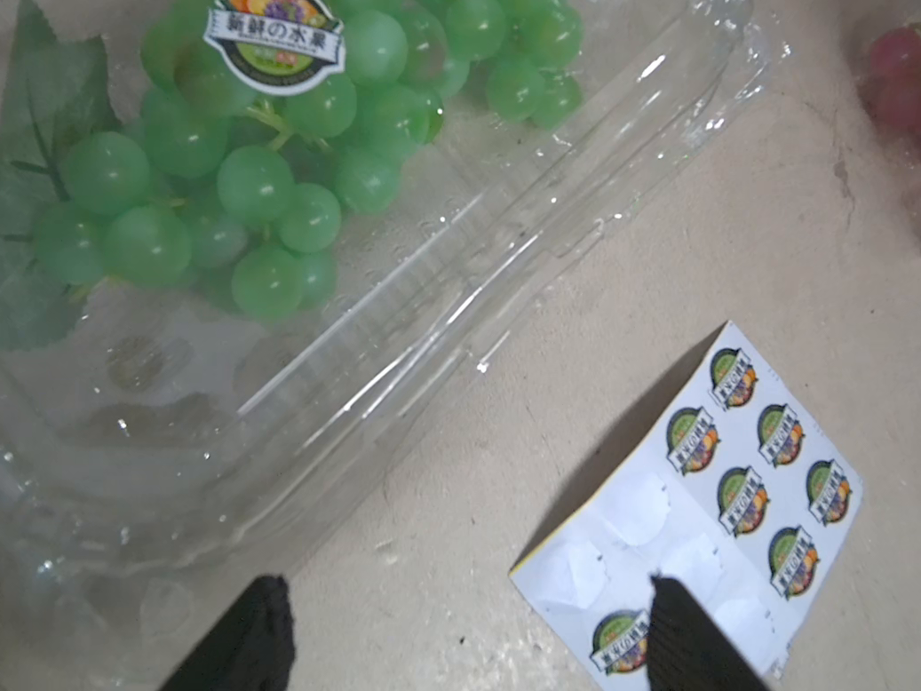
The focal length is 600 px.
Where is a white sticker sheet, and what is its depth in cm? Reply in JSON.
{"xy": [709, 492], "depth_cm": 19.9}
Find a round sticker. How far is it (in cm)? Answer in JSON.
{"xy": [273, 35], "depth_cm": 11.1}
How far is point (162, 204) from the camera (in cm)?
14.0
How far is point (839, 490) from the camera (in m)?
0.21
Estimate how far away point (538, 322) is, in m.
0.20
